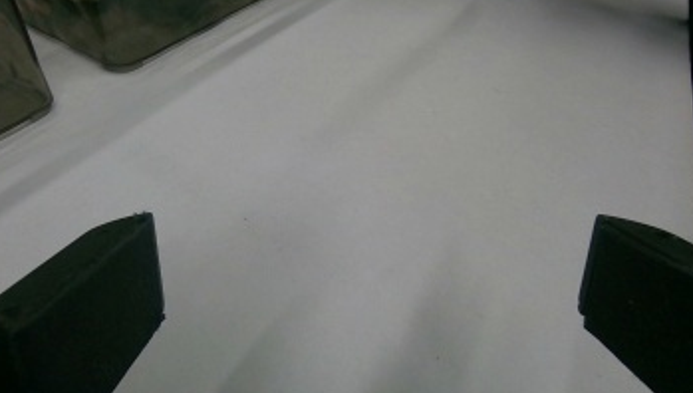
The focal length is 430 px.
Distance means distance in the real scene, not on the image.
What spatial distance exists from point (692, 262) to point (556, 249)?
0.116m

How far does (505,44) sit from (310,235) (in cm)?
20.9

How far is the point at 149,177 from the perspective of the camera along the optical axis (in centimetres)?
16.4

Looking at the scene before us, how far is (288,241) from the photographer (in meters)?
0.157

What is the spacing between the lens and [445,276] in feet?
0.520

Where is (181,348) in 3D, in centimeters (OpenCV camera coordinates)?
(-4.9, 4.5, 12.5)

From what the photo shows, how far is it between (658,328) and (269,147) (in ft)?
0.490

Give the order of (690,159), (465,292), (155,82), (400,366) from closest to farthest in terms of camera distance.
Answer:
(400,366) → (465,292) → (155,82) → (690,159)

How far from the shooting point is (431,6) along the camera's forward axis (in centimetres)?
30.8

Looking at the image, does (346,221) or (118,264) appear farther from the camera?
(346,221)

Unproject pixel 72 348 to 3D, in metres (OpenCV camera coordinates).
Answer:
(-0.040, 0.022, 0.061)

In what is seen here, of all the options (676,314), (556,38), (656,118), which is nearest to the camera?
(676,314)

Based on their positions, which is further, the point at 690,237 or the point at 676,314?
the point at 690,237

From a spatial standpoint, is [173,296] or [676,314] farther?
[173,296]

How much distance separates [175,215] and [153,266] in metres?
0.078

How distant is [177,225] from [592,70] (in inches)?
10.71

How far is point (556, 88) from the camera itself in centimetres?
26.1

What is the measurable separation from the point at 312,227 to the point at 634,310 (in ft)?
0.356

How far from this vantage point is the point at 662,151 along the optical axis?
0.235 meters

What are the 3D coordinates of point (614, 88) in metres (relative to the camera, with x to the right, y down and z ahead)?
(0.166, -0.067, 0.272)

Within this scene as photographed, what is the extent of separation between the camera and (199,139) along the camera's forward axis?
182mm

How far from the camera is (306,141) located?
19.3 cm

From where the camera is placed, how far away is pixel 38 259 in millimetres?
134
